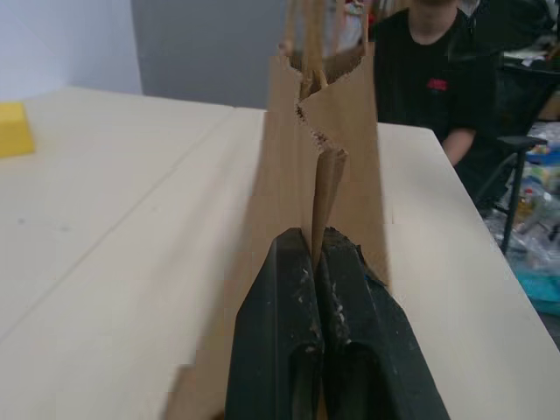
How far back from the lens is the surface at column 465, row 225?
Roughly 0.402 meters.

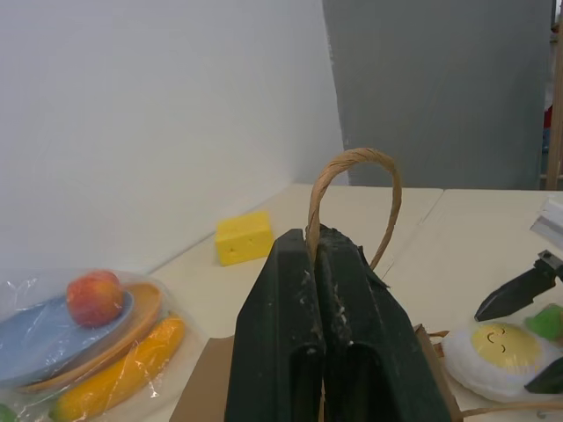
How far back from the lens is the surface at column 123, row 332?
Roughly 0.412 meters.

